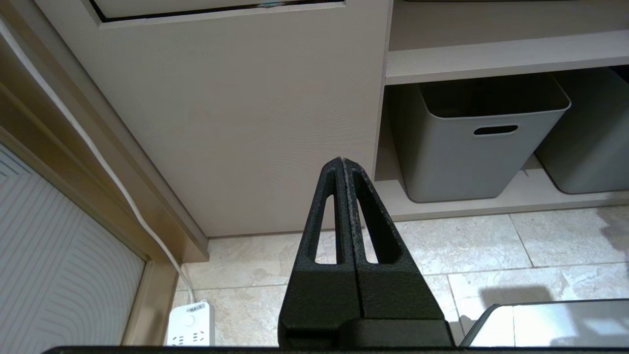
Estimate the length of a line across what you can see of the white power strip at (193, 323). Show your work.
Real size ≈ 9.8 cm
Opposite edges: (168, 323), (214, 323)
Size in the image = 214 - 168 = 46 px
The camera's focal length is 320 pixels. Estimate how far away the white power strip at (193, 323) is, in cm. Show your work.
Depth = focal length × real size / size in the image = 320 × 9.8 / 46 = 68.2 cm
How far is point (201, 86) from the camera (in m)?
0.46
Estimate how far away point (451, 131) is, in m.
0.60
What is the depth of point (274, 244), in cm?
82.9
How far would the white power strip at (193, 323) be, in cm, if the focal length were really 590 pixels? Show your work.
Depth = focal length × real size / size in the image = 590 × 9.8 / 46 = 125.7 cm
